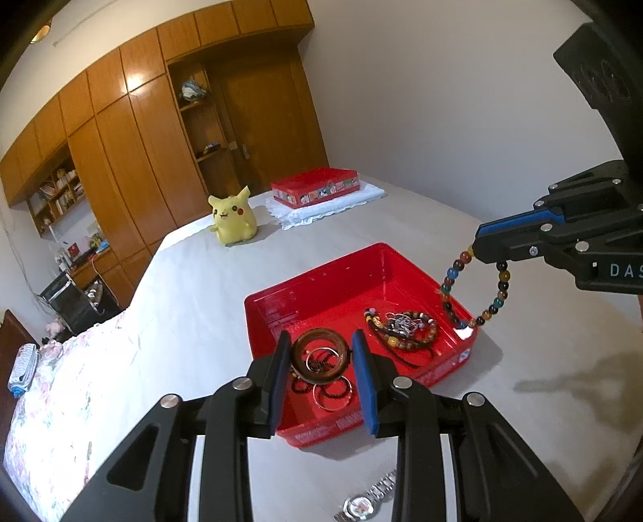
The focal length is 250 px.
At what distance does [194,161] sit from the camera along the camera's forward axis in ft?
5.534

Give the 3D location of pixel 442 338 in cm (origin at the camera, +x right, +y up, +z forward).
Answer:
(16.5, -9.0, 30.5)

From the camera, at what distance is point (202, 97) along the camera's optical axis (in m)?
1.502

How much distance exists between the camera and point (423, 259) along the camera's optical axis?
456 mm

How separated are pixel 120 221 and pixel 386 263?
2303 millimetres

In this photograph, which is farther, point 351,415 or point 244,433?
point 351,415

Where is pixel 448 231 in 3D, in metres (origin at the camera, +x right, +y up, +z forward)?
(0.296, 0.098, 0.523)

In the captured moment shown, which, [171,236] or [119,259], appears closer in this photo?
[171,236]

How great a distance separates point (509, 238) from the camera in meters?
0.101

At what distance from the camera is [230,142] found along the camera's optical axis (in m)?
2.166

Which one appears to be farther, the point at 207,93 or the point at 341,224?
the point at 207,93

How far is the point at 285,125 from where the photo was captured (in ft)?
7.643

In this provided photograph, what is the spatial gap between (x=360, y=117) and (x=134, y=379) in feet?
6.683

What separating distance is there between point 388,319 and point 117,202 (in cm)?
232.8

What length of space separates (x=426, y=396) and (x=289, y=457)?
9.35 inches

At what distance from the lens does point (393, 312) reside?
364mm

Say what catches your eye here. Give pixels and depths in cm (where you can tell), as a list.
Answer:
- red tray (322, 277): 40.1 cm
- wristwatch (364, 503)
- brown wooden bangle (319, 355)

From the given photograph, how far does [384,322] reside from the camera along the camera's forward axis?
13.95 inches
